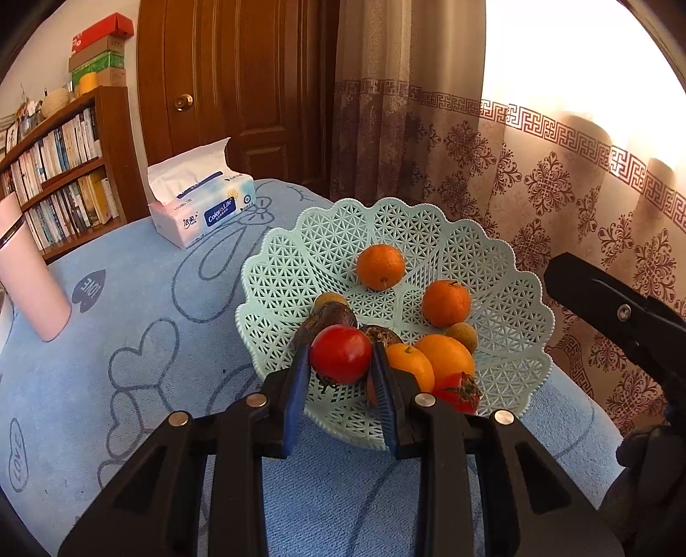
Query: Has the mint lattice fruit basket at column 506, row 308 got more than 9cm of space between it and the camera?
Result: yes
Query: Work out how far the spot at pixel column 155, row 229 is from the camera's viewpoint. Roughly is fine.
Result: ~31cm
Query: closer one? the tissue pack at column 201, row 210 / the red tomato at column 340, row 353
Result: the red tomato
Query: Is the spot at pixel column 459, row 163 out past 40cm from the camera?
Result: yes
